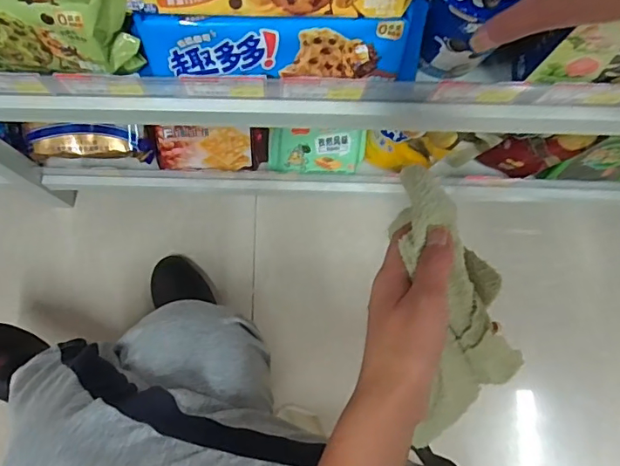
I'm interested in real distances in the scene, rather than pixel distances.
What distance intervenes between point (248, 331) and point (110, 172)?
1.302 ft

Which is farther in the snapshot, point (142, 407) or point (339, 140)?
point (339, 140)

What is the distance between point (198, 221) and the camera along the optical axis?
841mm

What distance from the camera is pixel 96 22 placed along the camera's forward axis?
0.351 m

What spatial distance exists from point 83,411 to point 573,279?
80.0 cm

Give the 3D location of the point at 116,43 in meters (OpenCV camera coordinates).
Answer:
(-0.155, -0.151, 0.390)

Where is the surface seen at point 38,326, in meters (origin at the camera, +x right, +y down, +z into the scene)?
(-0.453, 0.157, 0.781)

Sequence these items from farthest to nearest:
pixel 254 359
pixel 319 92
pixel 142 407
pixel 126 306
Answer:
pixel 126 306, pixel 319 92, pixel 254 359, pixel 142 407

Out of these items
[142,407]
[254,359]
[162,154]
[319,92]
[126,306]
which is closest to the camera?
[142,407]

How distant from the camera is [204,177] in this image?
697mm

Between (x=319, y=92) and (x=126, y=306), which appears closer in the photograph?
(x=319, y=92)

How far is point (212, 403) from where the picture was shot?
315mm

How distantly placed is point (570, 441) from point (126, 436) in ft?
2.570

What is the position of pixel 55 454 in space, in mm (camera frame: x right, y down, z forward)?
(-131, 114, 238)

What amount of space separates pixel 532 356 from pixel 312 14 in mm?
668

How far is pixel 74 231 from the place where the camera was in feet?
2.707

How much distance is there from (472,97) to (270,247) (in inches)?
17.66

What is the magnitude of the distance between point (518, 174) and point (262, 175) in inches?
13.54

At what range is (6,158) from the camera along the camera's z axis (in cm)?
59.2

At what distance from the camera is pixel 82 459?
0.236 m

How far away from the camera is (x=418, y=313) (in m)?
0.286

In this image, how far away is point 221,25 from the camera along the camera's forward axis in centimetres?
38.4
